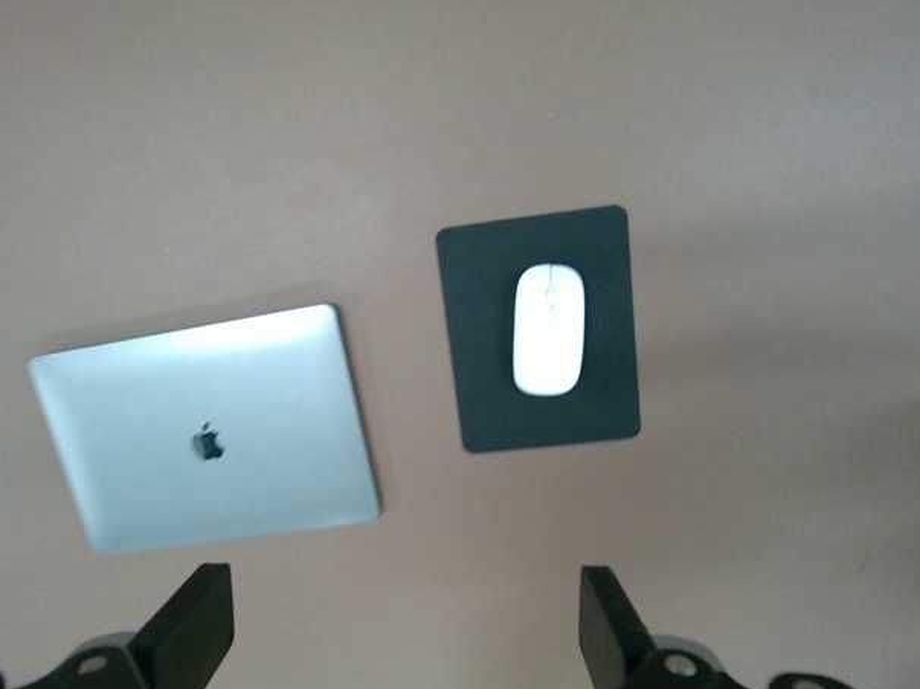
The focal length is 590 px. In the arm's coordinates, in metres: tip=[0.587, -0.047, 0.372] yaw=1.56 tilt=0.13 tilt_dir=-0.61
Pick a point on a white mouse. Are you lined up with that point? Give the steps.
White mouse: pixel (548, 328)
Going straight down, the gripper lands at: (462, 358)
Error right in the image ≈ 0.074 m
Error up in the image ≈ 0.031 m
Image right, in the arm's axes = (cos(yaw), sin(yaw)) = (cos(1.56), sin(1.56)) = (0.011, 1.000)
Image up, in the arm's axes = (-sin(yaw), cos(yaw)) = (-1.000, 0.011)
Move = error right × image right + error up × image up = 0.074 × (0.011, 1.000) + 0.031 × (-1.000, 0.011) = (-0.030, 0.074) m
New position = tip + move = (0.587, -0.047) + (-0.030, 0.074) = (0.557, 0.027) m
Distance to move = √((-0.030)² + 0.074²) = 0.080 m
Lined up (within 0.02 m)? 0.080 ≥ 0.02, so no
